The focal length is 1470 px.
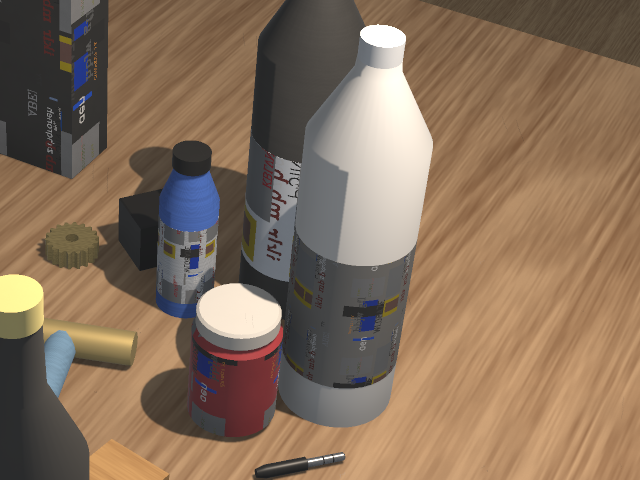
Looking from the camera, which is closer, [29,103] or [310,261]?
[310,261]

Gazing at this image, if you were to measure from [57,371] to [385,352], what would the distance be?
244 millimetres

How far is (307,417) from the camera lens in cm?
110.6

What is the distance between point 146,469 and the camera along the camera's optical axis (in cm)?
98.2

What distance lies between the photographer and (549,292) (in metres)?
1.26

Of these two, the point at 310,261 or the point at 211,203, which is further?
the point at 211,203

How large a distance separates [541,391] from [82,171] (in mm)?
468

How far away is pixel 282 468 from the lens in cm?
105.4

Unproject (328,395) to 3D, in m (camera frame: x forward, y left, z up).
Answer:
(1.086, -0.006, -0.115)

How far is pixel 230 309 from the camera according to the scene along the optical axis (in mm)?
1045

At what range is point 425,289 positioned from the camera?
4.099 ft

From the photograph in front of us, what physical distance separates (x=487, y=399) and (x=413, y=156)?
25.8 centimetres

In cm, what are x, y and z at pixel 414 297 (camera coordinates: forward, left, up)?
(123.9, -8.0, -4.9)

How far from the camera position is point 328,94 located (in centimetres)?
107.2

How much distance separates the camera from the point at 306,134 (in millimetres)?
994

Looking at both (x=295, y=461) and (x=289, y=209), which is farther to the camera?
(x=289, y=209)

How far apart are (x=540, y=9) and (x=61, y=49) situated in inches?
76.83
